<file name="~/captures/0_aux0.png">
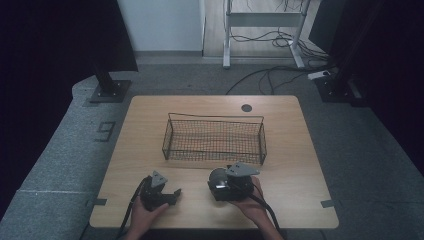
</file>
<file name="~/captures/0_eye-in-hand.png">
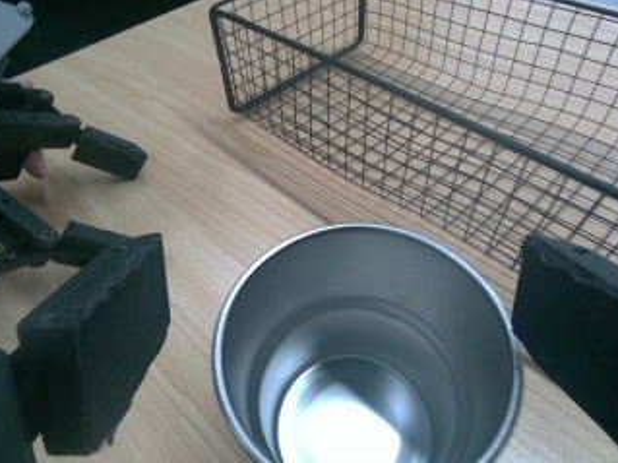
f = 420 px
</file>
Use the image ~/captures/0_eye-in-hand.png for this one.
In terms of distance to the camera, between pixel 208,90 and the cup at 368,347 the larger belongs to pixel 208,90.
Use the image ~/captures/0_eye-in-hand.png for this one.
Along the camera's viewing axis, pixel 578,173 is 0.146 m out.
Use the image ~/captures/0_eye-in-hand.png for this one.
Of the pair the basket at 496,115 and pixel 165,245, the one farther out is the basket at 496,115.
